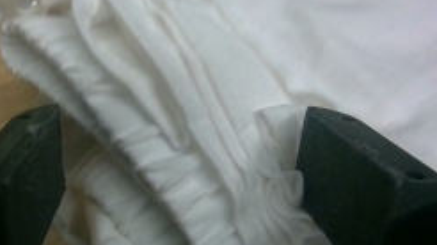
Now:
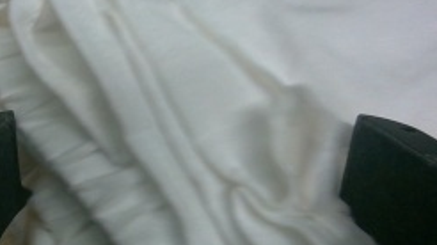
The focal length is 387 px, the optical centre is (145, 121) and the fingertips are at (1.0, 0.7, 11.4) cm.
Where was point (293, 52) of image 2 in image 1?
[314, 46]
